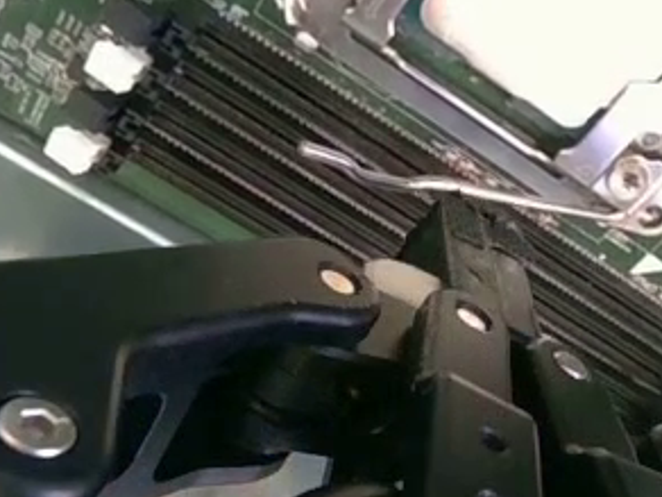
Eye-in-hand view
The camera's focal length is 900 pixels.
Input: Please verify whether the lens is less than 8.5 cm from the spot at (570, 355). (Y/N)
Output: N
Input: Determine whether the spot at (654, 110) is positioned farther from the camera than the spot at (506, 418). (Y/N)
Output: Y
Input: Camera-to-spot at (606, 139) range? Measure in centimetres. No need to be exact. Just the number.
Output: 17
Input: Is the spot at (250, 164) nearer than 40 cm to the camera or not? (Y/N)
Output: Y
